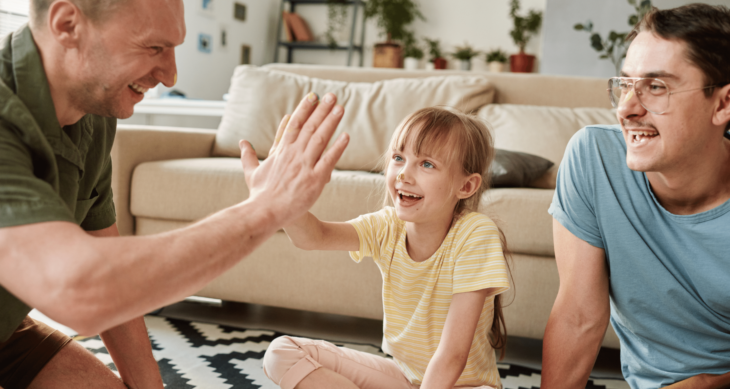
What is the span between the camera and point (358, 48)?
19.4 feet

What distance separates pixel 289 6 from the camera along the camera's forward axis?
602 centimetres

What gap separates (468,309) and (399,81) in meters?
1.66

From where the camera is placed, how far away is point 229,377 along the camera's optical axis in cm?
150

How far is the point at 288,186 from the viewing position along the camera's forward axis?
0.74m

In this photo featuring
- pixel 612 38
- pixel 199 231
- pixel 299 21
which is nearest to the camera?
pixel 199 231

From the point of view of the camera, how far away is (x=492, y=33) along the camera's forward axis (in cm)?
569

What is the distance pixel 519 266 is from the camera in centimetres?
170

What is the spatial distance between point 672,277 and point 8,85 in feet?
3.76

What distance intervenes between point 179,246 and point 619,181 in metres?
0.88

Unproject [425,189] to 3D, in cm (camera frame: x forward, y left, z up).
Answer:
(113, -12, 1)

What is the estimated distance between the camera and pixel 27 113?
0.70 meters

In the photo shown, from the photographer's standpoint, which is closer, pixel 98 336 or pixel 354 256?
pixel 354 256

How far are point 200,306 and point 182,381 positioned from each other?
716 millimetres

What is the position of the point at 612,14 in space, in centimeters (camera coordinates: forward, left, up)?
(488, -213, 155)

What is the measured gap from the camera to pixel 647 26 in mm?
1046

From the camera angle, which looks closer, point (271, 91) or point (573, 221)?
point (573, 221)

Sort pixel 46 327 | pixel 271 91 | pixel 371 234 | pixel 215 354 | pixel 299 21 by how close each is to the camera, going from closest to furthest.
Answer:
pixel 46 327 → pixel 371 234 → pixel 215 354 → pixel 271 91 → pixel 299 21

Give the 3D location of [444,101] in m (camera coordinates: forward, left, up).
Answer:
(2.43, -0.34, 0.40)

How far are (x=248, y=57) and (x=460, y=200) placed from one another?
15.3 ft

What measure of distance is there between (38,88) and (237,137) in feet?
5.93

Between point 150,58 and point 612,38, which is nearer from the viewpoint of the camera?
point 150,58

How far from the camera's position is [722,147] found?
106 cm
